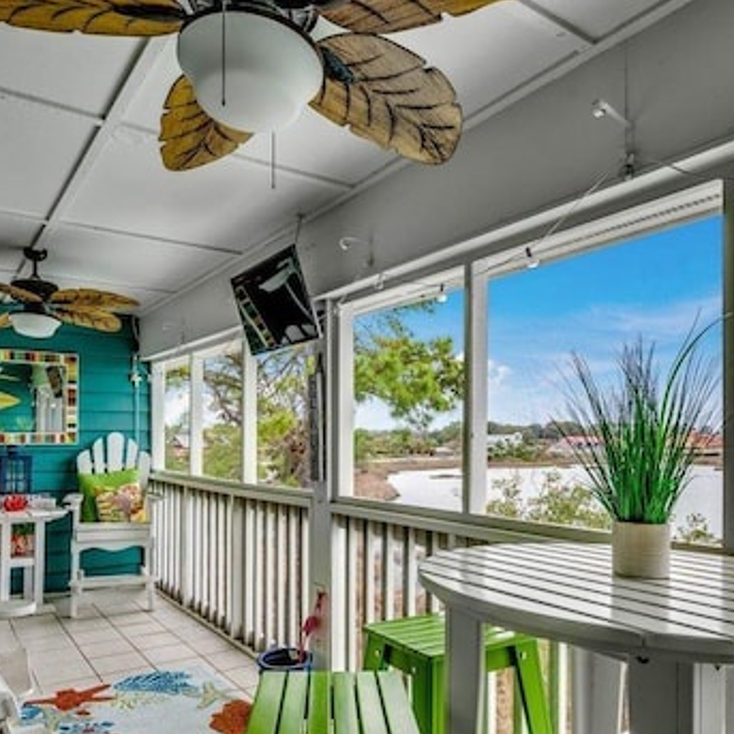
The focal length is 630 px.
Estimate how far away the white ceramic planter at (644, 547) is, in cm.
132.0
